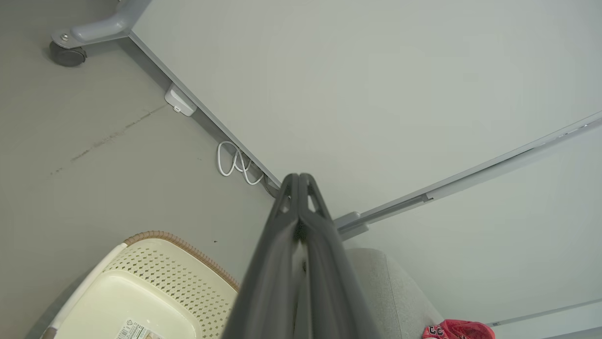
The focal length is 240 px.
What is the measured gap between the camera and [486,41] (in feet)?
1.82

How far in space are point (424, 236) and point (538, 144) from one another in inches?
19.92

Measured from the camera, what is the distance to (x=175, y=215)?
1.951 ft

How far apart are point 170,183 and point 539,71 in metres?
1.00

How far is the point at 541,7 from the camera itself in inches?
19.51

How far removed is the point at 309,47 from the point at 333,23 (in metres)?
0.08

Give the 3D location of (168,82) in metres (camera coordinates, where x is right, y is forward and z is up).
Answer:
(-0.434, 0.776, 0.287)

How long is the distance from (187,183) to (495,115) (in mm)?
893

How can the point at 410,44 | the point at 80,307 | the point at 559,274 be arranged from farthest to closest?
1. the point at 559,274
2. the point at 410,44
3. the point at 80,307

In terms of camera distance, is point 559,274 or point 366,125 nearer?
point 366,125

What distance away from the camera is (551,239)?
888mm

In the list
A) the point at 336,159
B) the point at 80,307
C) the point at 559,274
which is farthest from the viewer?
the point at 559,274

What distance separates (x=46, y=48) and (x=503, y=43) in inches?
42.51

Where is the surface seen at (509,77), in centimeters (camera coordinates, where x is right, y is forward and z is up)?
(55.2, 59.6, 24.1)

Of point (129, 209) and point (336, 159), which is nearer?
point (129, 209)

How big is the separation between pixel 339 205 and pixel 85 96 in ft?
2.70

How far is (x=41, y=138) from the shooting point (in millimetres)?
438

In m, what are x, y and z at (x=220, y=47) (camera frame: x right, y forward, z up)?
(-0.218, 0.640, 0.333)

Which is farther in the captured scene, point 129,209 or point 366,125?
point 366,125

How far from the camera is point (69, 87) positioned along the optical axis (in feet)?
1.70

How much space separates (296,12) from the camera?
57.1cm

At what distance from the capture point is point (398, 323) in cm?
52.8

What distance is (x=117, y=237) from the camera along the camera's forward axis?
47.3 cm
